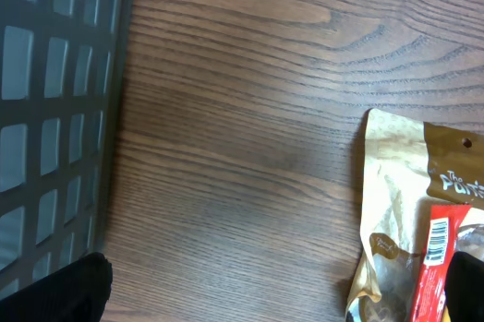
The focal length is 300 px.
**Question:** The tan snack pouch at pixel (433, 163) would vanish from the frame earliest under a pan in which direction, right or left?
(A) right
(B) left
**Answer:** (B) left

**Question:** Reading the picture downward from its upper edge, which comes last, the white barcode at pixel (440, 223) or the tan snack pouch at pixel (433, 163)?
(A) the white barcode
(B) the tan snack pouch
**Answer:** (A) the white barcode

